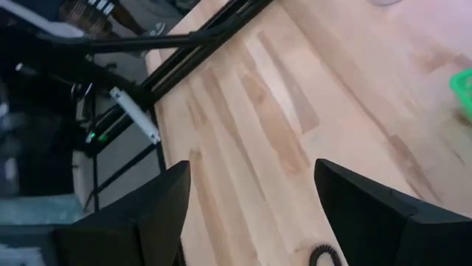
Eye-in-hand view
Find how much the black coil is above or below the end effector axis, per the wrist camera. (in m)
down by 0.191 meters

Relative to the gripper, how far over to the left or right is the black coil (m)?
right by 0.102 meters

How much approach distance remains between the fingertips and the black coil (m)?
0.138 meters

